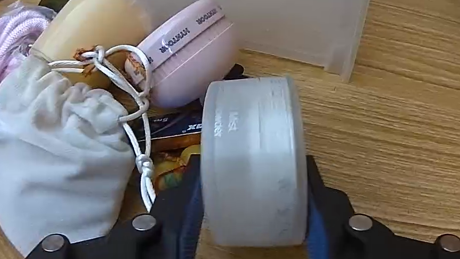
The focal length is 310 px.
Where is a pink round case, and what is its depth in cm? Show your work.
Position in the image: (191, 51)
Edges: (152, 82), (233, 24)
Size in the image = √((233 - 152)² + (82 - 24)²) = 100 px
Physical size ≈ 4.8 cm
Distance from the camera = focal length · physical size / size in the image = 310 · 4.8 / 100 = 14.9 cm
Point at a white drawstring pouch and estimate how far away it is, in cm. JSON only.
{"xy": [56, 161], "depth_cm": 10.4}
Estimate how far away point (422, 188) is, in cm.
13.4
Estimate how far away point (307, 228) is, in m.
0.095
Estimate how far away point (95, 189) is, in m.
0.111
